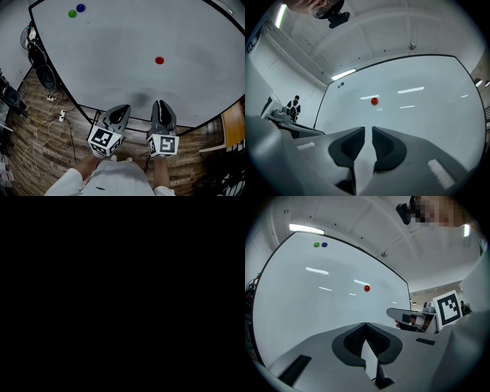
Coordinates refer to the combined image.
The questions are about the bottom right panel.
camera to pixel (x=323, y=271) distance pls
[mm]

190 mm

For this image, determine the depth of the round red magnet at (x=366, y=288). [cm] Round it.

29 cm

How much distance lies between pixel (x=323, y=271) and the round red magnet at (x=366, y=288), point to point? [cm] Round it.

21 cm

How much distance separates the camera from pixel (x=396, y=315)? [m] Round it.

0.15 m

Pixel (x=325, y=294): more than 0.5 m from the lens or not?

No

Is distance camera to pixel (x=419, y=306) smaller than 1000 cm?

Yes

